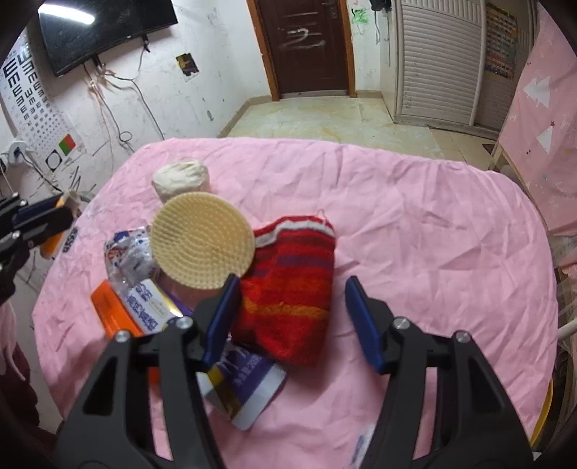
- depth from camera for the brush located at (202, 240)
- around 13.0 cm
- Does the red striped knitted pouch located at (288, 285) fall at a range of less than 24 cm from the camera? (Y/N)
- Y
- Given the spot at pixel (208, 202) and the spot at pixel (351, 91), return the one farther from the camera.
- the spot at pixel (351, 91)
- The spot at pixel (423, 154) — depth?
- around 128.3 cm
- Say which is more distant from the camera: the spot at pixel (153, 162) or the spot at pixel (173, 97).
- the spot at pixel (173, 97)
